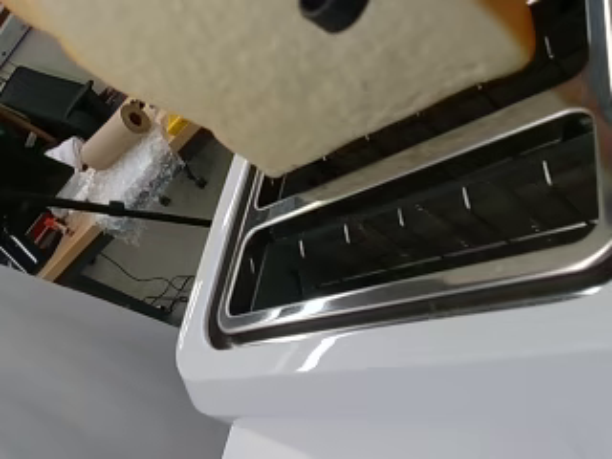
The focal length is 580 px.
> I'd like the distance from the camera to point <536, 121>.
About 15.5 centimetres.
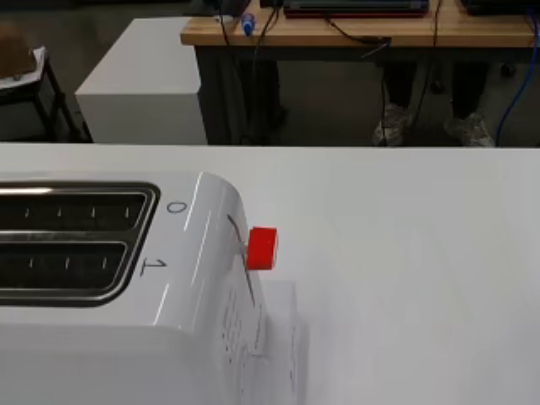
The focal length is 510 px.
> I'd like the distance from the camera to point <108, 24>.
About 279.9 centimetres.
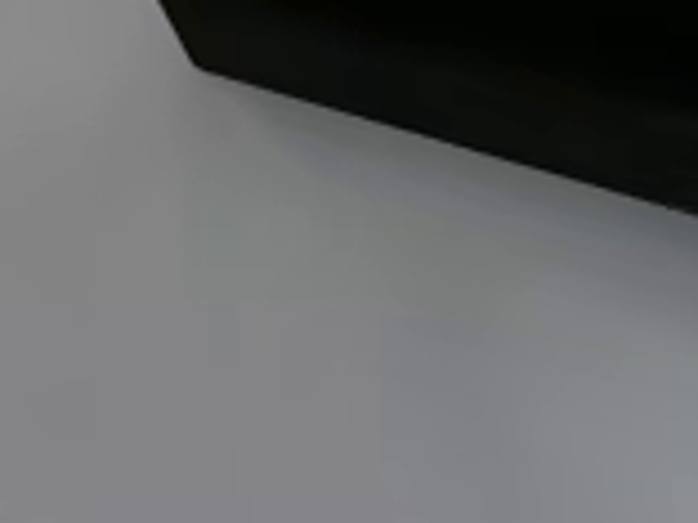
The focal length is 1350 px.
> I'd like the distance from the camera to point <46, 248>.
About 24.9 centimetres.
